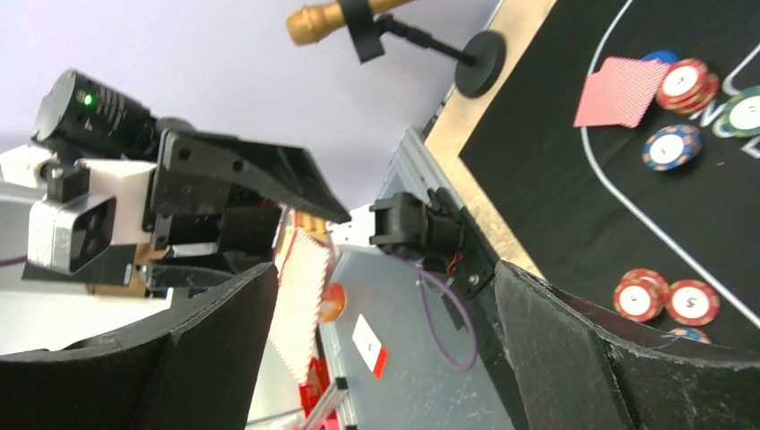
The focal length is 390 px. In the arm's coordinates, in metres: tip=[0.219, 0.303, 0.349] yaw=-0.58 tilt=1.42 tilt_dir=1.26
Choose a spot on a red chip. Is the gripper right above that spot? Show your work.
Red chip: at (692, 306)
Where the gripper would land: (754, 346)
Gap right in the image ≈ -0.029 m
Gap up in the image ≈ 0.036 m
Image right, in the arm's axes = (cos(yaw), sin(yaw)) = (cos(-0.58), sin(-0.58)) = (0.836, -0.548)
Image up, in the arm's axes = (-sin(yaw), cos(yaw)) = (0.548, 0.836)
Move = gap right * image right + gap up * image up = -0.029 * (0.836, -0.548) + 0.036 * (0.548, 0.836) = (-0.005, 0.046) m
Target = tip + move = (0.219, 0.303) + (-0.005, 0.046) = (0.214, 0.349) m
Distance to move = sqrt((-0.005)^2 + 0.046^2) = 0.046 m
Lined up (within 0.02 m)? 0.046 >= 0.02, so no
